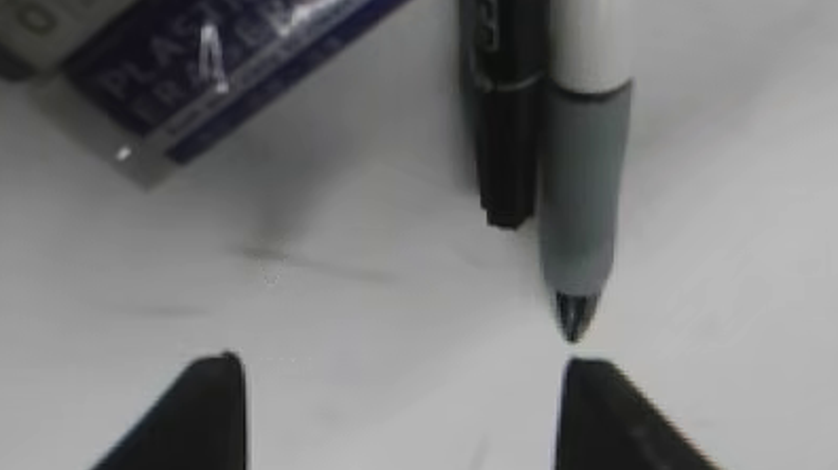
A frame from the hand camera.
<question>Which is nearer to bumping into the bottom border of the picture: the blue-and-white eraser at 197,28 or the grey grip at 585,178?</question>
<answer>the grey grip</answer>
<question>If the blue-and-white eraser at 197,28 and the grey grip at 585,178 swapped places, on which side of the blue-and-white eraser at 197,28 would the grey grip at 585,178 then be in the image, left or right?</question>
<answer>left</answer>
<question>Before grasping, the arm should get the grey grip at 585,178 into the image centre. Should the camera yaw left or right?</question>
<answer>right</answer>
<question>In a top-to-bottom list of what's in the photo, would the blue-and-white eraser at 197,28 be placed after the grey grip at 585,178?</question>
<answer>no</answer>
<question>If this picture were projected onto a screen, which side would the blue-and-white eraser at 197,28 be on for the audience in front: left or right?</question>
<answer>left</answer>
